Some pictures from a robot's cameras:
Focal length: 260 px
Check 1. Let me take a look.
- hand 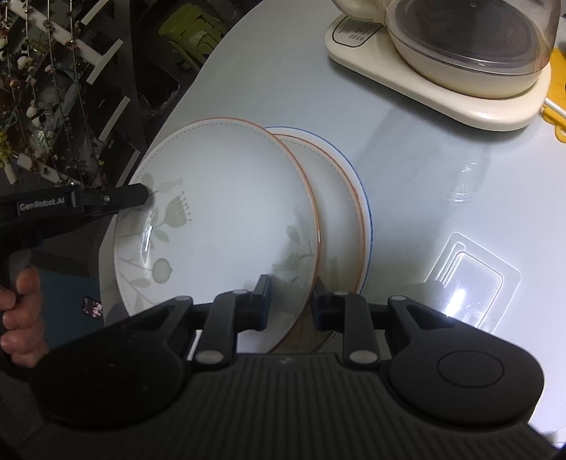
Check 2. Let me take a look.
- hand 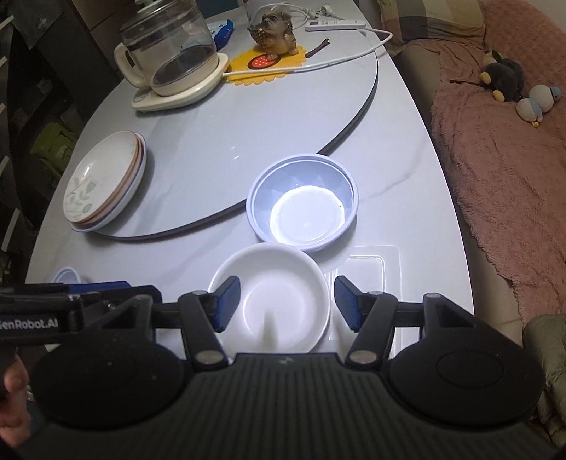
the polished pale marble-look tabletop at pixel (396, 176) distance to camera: 12.3 inches
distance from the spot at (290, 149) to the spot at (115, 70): 59.9 inches
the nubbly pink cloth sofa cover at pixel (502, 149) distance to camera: 26.7 inches
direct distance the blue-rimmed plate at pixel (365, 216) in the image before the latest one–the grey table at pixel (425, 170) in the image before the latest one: 3.2 inches
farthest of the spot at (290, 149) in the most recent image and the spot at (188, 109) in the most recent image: The spot at (188, 109) in the most recent image
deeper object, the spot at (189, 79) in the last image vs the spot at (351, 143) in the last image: The spot at (189, 79) in the last image
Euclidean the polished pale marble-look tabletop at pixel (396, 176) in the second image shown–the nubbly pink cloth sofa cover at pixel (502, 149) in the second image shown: 29.6 inches
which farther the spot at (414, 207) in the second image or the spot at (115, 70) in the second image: The spot at (115, 70) in the second image
